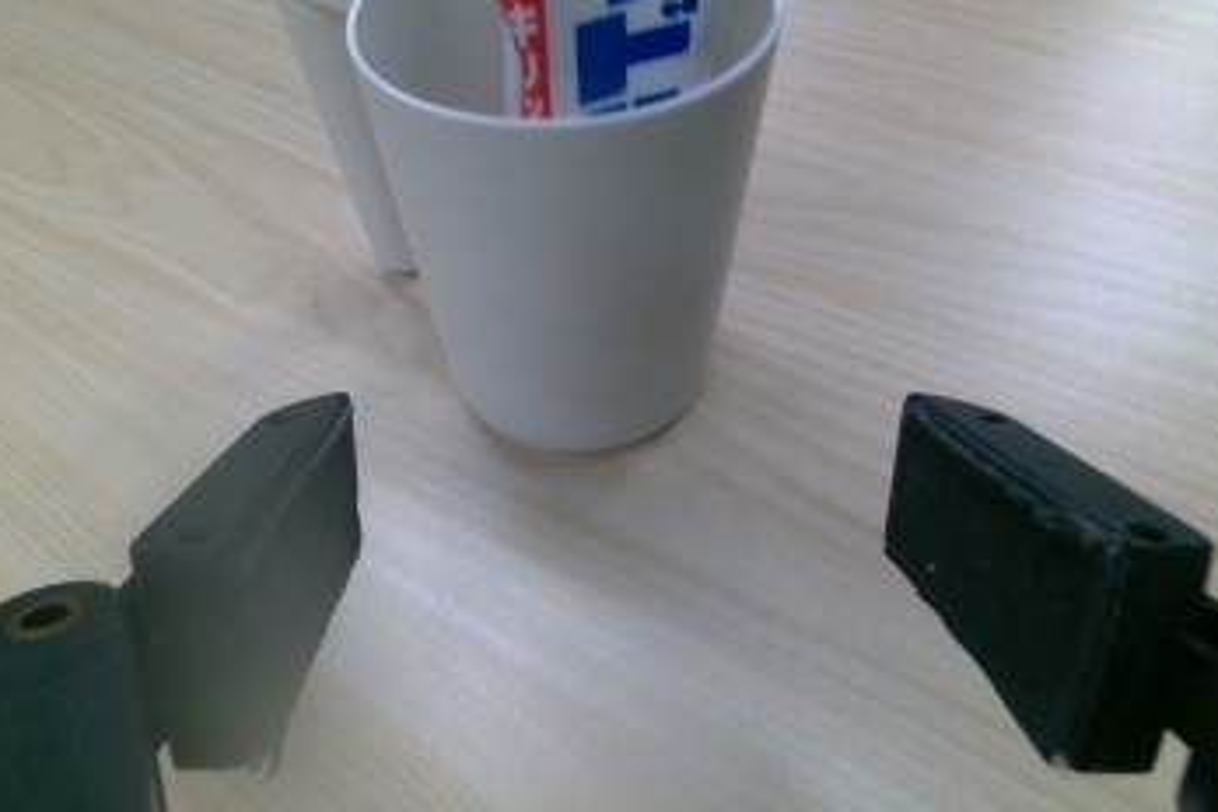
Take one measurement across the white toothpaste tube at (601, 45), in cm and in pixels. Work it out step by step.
Actual span ≈ 2.8 cm
Endpoints: (516, 45), (708, 45)
Span in the image = 708 − 516 = 192 px
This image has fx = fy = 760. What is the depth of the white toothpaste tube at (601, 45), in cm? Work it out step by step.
Distance from the camera = focal length × actual span ÷ span in the image = 760 × 2.8 ÷ 192 = 11.1 cm
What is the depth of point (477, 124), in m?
0.112
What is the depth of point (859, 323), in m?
0.211
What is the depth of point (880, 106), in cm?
27.3
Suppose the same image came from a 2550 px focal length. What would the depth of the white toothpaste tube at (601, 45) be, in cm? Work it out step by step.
Distance from the camera = focal length × actual span ÷ span in the image = 2550 × 2.8 ÷ 192 = 37.2 cm
